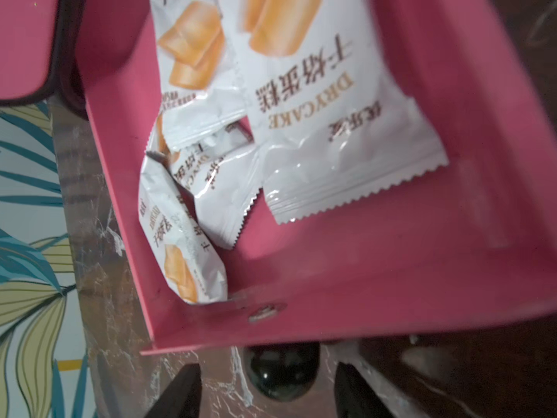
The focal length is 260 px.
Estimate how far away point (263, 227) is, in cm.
12.1
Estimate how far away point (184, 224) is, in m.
0.13
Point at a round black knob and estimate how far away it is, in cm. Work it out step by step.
Location: (281, 374)
Edges: (247, 374), (318, 371)
Apparent span = √((318 − 247)² + (374 − 371)²) = 71 px
Real span ≈ 2.5 cm
Distance from the camera = focal length × real span ÷ apparent span = 260 × 2.5 ÷ 71 = 9.2 cm
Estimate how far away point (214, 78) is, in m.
0.10
